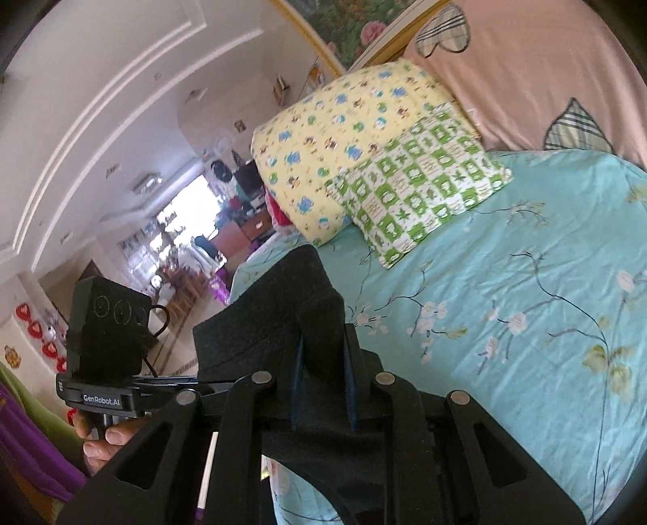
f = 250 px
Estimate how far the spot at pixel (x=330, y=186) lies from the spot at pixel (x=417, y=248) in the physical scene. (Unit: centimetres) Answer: 24.0 cm
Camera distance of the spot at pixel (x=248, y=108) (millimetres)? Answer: 2465 mm
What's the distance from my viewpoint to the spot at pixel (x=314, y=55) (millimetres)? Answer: 1216 mm
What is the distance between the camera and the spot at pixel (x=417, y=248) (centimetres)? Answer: 43.3 cm
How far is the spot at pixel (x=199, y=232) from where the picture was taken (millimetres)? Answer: 4573 mm
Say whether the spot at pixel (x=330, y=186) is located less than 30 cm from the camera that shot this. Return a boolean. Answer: false
